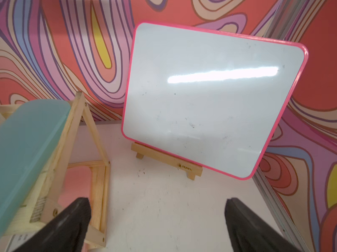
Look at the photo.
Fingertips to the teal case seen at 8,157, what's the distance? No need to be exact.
7 inches

